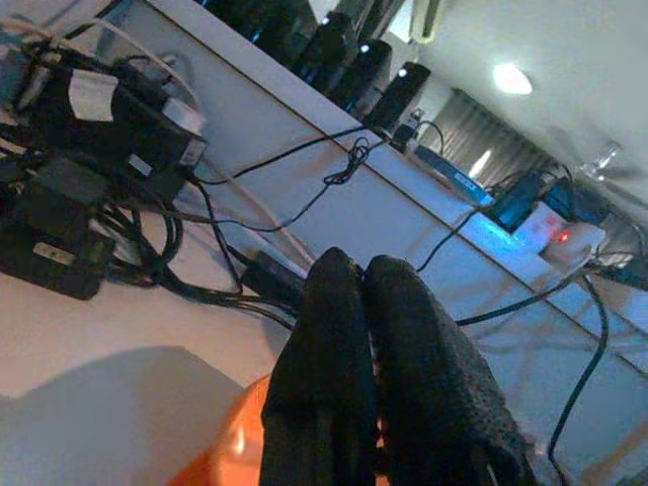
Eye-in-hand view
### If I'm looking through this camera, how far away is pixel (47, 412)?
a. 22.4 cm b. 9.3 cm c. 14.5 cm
a

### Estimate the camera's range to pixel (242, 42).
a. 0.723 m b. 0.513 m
b

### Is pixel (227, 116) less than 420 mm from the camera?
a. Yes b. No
b

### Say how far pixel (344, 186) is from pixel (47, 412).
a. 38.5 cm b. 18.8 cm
a

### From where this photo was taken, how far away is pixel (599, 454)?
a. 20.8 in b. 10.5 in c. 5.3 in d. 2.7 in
a

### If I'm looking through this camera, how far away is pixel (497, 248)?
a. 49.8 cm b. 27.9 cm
a

